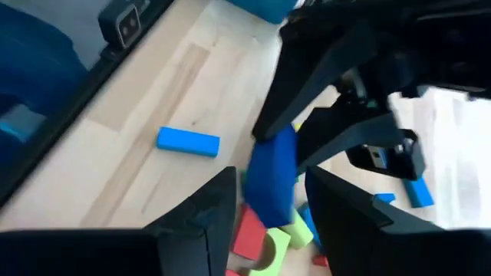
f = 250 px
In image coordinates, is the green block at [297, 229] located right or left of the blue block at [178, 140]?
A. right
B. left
A
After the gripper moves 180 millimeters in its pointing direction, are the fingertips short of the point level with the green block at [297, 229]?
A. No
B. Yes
A
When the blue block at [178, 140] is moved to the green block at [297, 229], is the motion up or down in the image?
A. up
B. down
B
